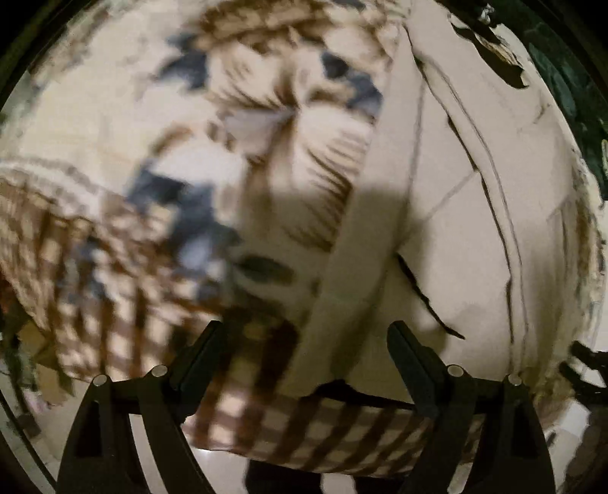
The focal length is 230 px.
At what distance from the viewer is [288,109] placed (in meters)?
0.106

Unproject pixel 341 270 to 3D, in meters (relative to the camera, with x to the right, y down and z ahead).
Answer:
(0.016, 0.007, 0.104)

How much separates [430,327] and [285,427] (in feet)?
0.322

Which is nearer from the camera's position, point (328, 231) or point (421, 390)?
point (421, 390)

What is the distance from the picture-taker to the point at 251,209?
0.344ft

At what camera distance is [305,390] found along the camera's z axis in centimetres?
10.1

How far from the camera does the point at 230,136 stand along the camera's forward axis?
106 mm

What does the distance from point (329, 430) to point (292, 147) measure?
5.91 inches

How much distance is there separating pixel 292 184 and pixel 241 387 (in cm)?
10.1

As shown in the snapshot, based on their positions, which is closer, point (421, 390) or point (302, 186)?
point (421, 390)

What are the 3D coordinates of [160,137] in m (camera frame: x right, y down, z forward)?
(-0.083, -0.067, 0.101)

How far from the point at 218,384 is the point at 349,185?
0.387 feet

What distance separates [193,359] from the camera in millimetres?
74

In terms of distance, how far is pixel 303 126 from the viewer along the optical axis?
105 mm

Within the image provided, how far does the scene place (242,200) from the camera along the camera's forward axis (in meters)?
0.105

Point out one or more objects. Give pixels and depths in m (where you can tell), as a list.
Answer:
- cream garment (437, 228)
- cream-and-brown checked garment (304, 441): 0.100 m

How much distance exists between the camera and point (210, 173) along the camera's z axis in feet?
0.344
